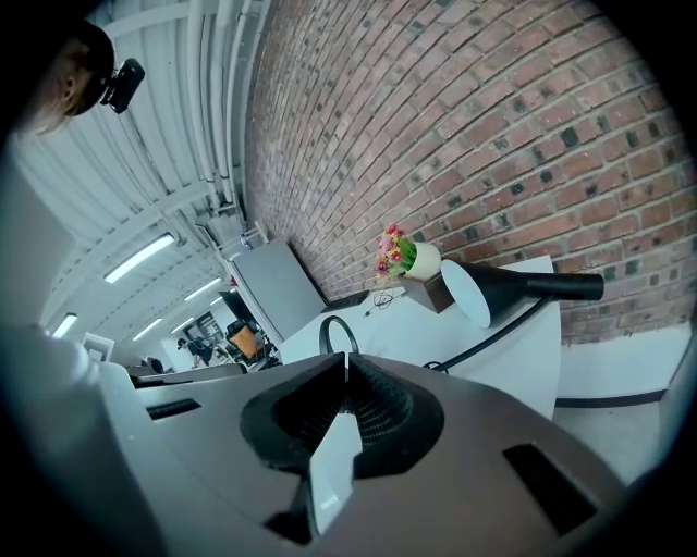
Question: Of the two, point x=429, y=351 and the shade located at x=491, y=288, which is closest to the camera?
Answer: Going with the shade located at x=491, y=288.

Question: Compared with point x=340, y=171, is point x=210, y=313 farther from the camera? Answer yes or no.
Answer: yes

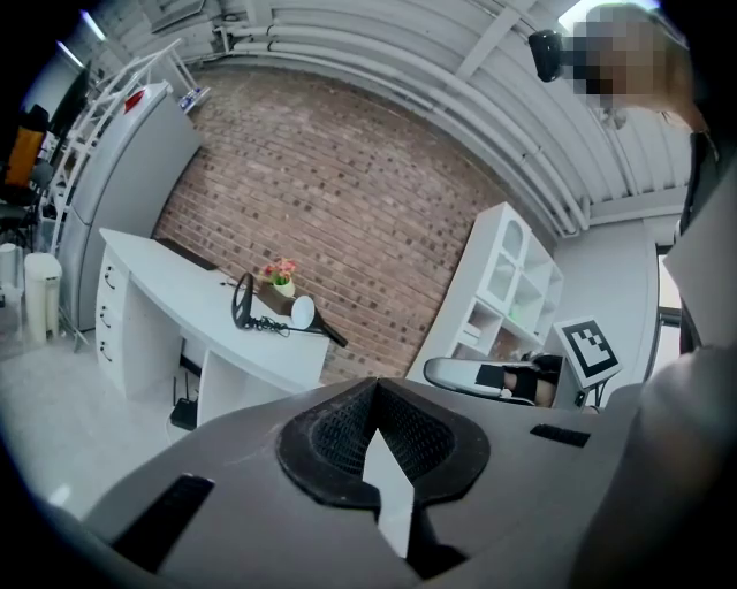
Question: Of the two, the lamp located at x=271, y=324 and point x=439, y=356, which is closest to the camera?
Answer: Going with the lamp located at x=271, y=324.

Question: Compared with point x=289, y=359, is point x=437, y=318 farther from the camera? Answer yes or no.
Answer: yes

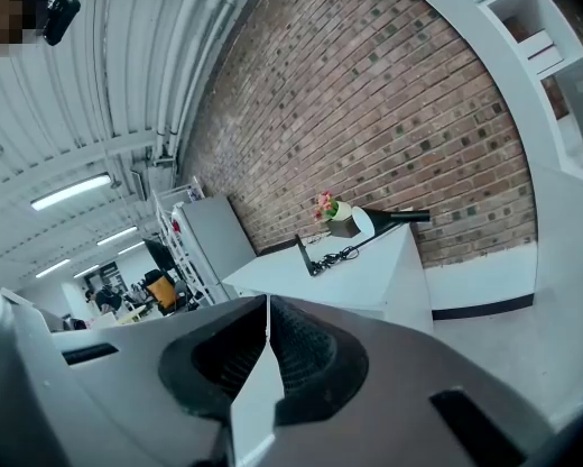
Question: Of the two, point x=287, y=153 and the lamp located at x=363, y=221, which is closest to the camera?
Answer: Going with the lamp located at x=363, y=221.

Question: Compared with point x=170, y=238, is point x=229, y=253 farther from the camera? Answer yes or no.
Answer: no

